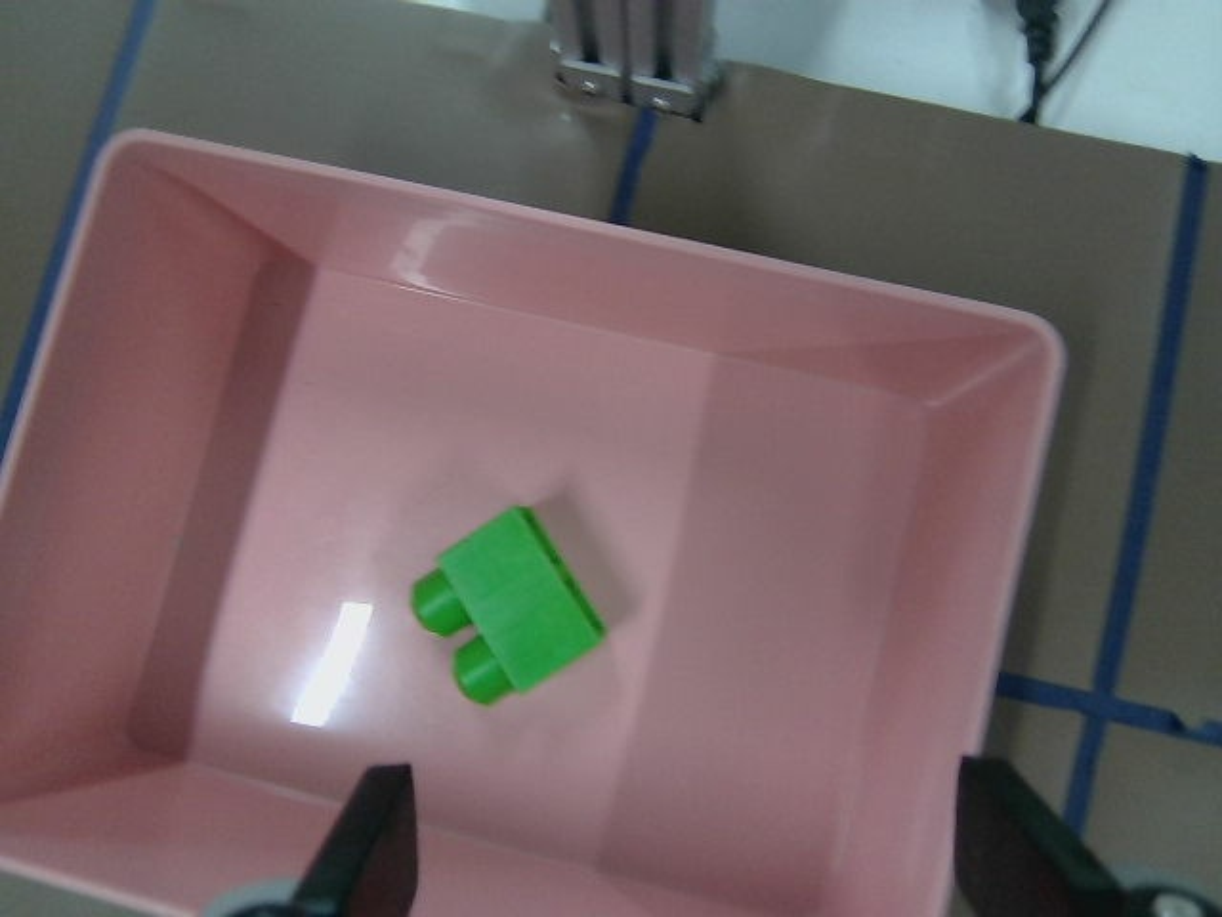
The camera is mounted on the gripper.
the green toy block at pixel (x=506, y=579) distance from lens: 0.341 m
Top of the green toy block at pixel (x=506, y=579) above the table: 0.041 m
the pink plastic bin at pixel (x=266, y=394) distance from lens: 0.391 m
